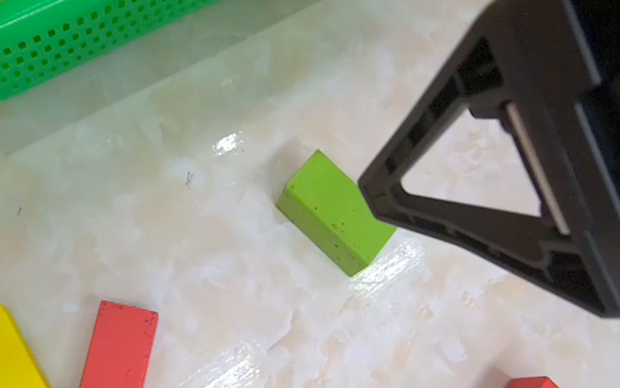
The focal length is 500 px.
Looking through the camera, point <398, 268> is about 30.6cm away.
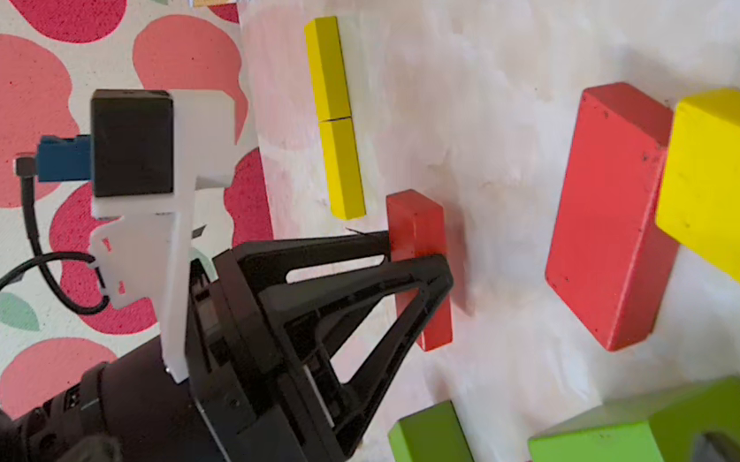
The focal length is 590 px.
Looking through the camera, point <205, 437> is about 22.5cm away.
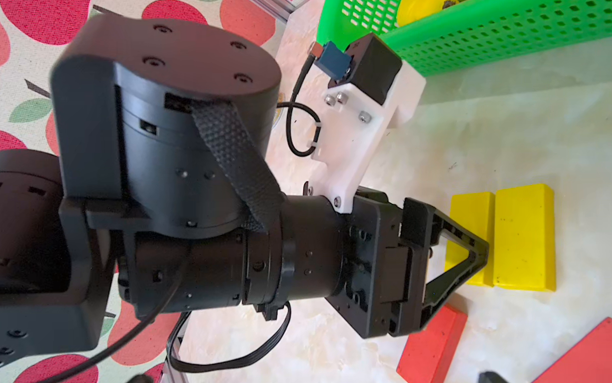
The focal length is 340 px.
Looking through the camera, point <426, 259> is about 17.1cm away.
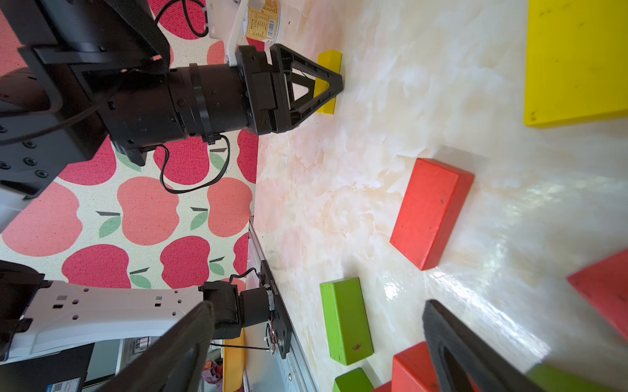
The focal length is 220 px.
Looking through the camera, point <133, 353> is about 72.6cm away.
